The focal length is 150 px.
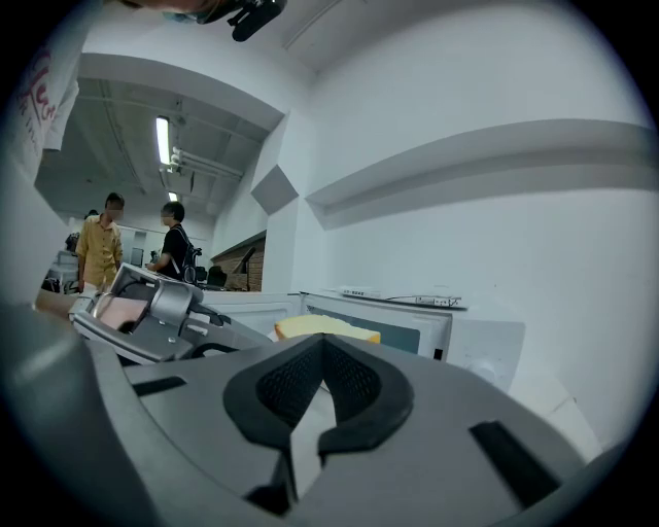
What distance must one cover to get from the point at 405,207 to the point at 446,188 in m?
0.176

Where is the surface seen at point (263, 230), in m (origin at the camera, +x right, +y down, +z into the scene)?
(-0.593, -0.279, 1.340)

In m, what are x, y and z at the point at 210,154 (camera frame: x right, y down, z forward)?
(-2.303, -2.071, 2.258)

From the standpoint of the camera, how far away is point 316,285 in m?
0.839

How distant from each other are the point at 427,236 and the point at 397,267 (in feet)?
0.535

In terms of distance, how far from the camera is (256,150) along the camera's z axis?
2.234 meters

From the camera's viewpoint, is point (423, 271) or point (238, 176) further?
point (238, 176)

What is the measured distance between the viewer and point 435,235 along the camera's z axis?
0.492 metres

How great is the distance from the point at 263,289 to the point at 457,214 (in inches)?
43.86

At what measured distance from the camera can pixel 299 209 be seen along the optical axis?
80.1 centimetres

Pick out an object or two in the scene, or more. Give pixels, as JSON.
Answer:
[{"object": "food", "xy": [324, 329]}]

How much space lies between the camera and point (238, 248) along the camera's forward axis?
238.7 cm

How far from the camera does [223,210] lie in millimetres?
3440

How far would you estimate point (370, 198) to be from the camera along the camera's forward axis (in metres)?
0.710

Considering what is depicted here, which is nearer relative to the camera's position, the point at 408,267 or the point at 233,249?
the point at 408,267

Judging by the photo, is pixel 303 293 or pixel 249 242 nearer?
pixel 303 293

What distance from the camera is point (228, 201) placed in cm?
324.0

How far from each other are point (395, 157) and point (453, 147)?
0.665ft
